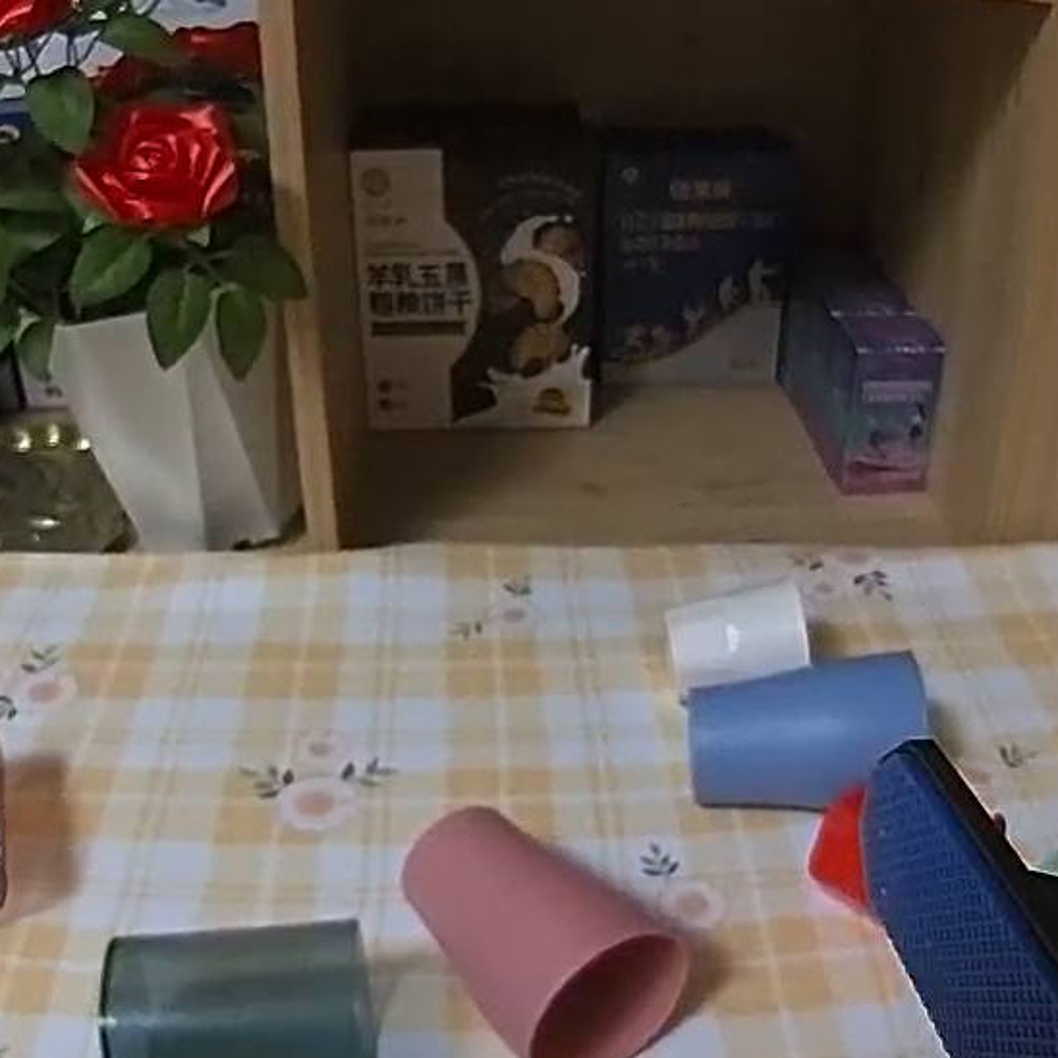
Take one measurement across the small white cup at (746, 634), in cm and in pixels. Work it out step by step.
True size ≈ 6.7 cm
Endpoints: (671, 650), (805, 623)
Size in the image = √((805 - 671)² + (650 - 623)²) = 137 px
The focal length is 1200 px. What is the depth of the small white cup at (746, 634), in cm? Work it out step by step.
Depth = focal length × true size / size in the image = 1200 × 6.7 / 137 = 58.7 cm
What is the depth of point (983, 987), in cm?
8.4
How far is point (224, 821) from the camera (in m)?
0.530
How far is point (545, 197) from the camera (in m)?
0.826
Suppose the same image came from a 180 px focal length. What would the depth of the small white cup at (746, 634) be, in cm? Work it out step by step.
Depth = focal length × true size / size in the image = 180 × 6.7 / 137 = 8.8 cm
